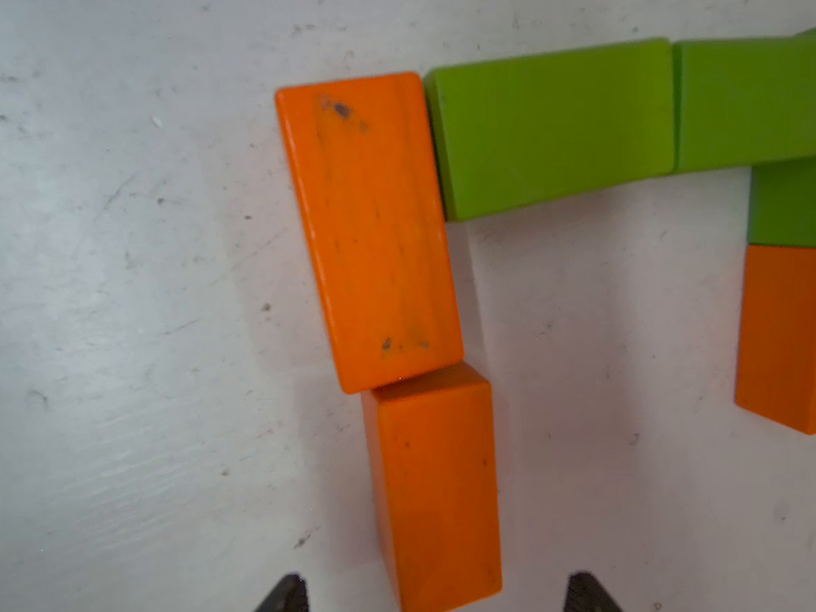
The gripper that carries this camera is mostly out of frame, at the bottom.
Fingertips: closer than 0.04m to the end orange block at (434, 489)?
Yes.

